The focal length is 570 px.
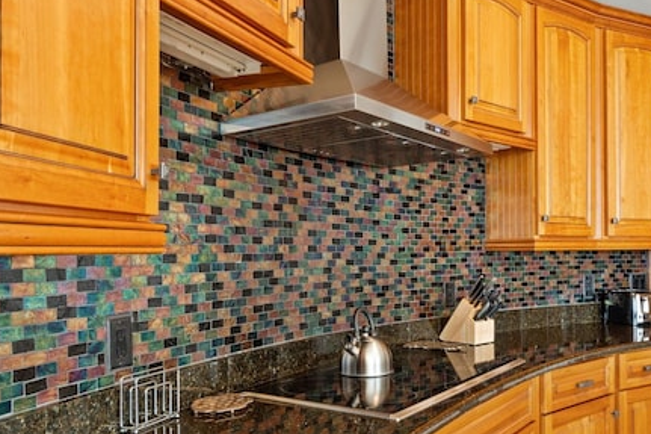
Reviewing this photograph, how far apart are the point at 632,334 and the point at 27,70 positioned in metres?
2.68

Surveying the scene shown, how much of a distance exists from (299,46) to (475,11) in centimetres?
119

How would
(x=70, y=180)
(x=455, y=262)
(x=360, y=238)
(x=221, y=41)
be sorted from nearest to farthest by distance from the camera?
(x=70, y=180), (x=221, y=41), (x=360, y=238), (x=455, y=262)

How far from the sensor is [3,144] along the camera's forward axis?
2.38 ft

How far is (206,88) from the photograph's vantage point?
171 centimetres

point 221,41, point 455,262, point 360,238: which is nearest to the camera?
point 221,41

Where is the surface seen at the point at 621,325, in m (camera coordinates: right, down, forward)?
(1.59, 0.58, 2.88)

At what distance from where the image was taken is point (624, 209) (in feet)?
9.12

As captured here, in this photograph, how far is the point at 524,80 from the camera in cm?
251

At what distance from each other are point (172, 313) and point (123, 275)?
0.20 metres

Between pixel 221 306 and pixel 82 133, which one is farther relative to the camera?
pixel 221 306

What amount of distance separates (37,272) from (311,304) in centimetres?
100

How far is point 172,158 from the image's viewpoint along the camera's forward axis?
1.59m

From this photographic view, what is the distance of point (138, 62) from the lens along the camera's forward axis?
942mm

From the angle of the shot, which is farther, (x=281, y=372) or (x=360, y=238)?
(x=360, y=238)

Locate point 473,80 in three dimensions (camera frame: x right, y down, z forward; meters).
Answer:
(0.61, -0.55, 2.30)

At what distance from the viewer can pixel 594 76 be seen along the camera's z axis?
276cm

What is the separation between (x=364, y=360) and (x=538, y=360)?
0.73m

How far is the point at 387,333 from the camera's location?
7.58 feet

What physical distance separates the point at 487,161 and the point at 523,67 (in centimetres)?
49

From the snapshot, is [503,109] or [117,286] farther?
[503,109]

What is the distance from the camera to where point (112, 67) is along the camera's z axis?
0.90 metres

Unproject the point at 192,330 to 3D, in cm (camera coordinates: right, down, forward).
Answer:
(-37, 32, 160)
